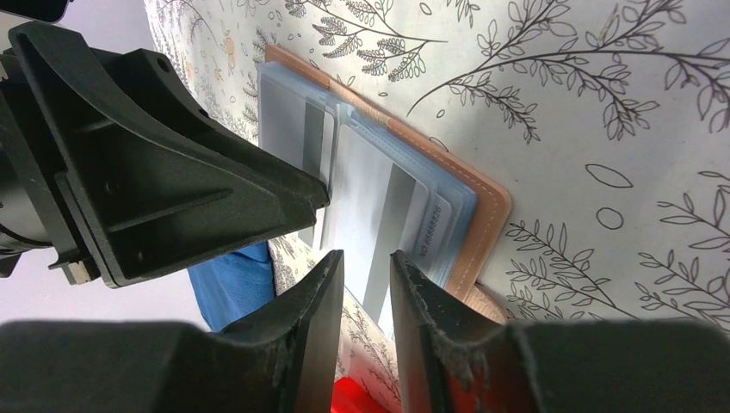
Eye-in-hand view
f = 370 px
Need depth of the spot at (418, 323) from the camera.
Around 77 mm
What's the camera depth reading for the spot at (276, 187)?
Around 153 mm
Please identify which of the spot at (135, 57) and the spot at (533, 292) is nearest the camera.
The spot at (533, 292)
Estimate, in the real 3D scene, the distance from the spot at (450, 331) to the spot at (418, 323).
Around 8 mm
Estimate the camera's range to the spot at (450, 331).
Around 70 mm
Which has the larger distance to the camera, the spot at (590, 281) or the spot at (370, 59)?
The spot at (370, 59)
